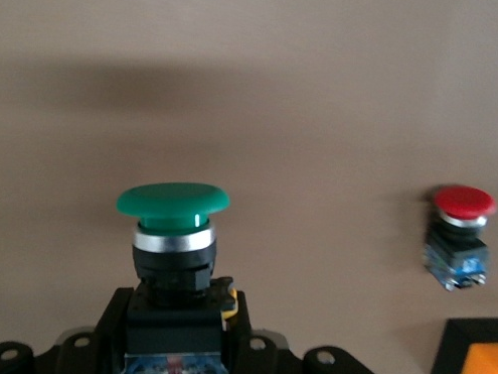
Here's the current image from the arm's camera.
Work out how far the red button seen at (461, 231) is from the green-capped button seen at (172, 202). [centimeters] Approximately 25.7 centimeters.
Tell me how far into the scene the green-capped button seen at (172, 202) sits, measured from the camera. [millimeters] Approximately 140 millimeters.
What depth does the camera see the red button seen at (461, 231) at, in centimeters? Approximately 29.2 centimeters.
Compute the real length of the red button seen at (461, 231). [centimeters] Approximately 8.5 centimeters.
